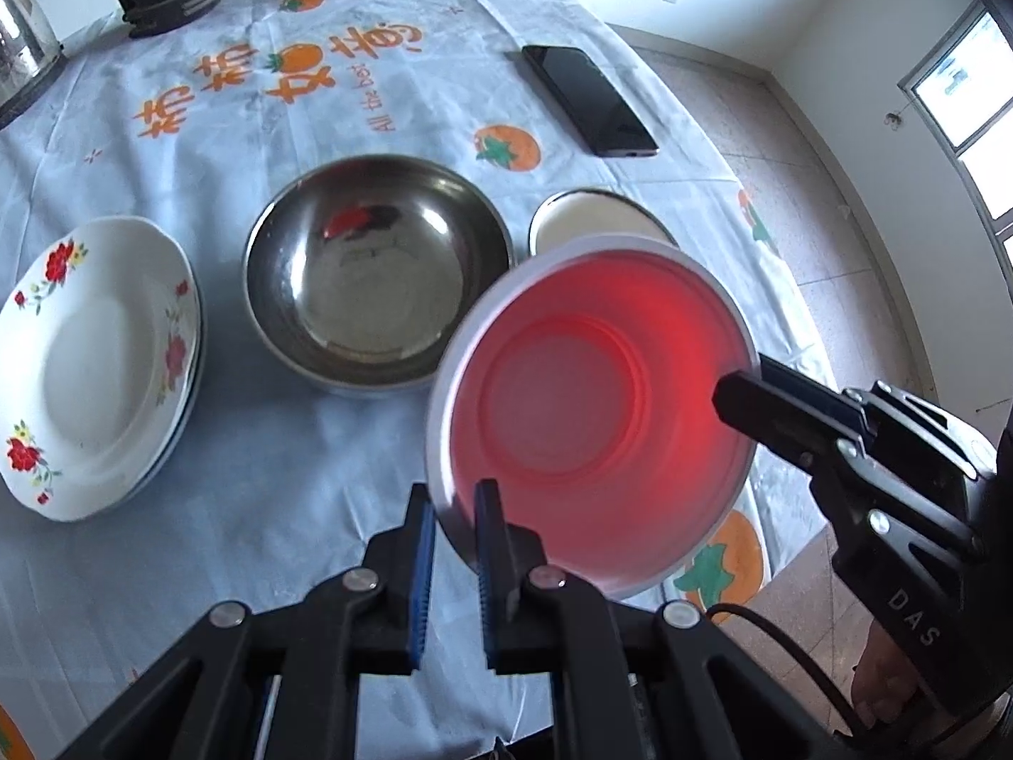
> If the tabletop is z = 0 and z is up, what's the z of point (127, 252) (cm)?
Roughly 3.3 centimetres
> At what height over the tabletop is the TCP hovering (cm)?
Roughly 9.5 centimetres
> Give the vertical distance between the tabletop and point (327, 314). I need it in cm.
Roughly 2.4 centimetres
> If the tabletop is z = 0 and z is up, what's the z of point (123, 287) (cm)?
Roughly 2.2 centimetres
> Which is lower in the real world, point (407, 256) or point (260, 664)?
Point (407, 256)
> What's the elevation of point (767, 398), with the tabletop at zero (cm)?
Roughly 13.9 centimetres
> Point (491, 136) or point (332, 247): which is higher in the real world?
Point (332, 247)
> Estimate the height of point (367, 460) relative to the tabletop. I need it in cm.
Roughly 0.0 centimetres
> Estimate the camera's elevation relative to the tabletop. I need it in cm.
Roughly 22.9 centimetres
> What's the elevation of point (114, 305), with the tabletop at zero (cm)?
Roughly 1.8 centimetres
